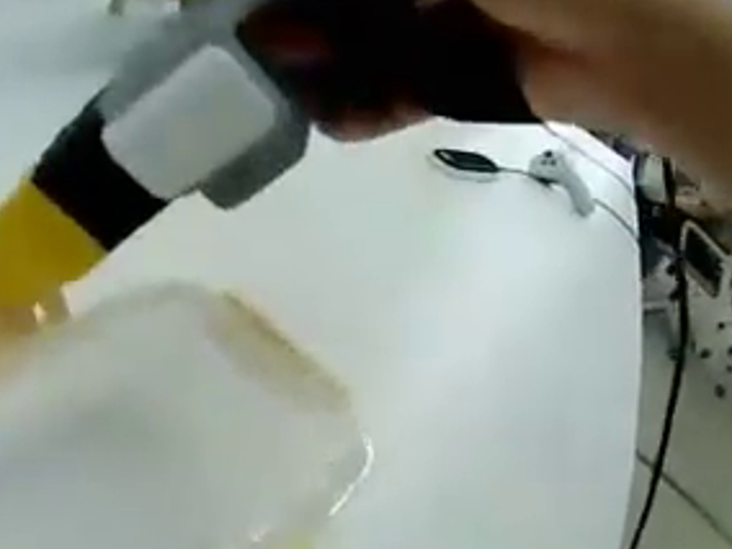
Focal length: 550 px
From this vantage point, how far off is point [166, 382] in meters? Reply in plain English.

Close to 0.246 meters.

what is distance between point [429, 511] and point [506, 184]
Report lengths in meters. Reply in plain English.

I'd say 0.562 meters.

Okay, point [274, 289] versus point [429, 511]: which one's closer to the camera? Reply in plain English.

Should be point [429, 511].

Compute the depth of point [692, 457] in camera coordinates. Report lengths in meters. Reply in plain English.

Roughly 1.984 meters.

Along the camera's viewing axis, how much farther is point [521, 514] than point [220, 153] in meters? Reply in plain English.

Close to 0.181 meters.

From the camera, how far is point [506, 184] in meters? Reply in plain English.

0.732 meters.

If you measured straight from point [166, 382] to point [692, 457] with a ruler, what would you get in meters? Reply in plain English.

It's about 2.437 meters.

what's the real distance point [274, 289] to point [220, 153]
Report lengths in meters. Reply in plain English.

Estimated: 0.247 meters.

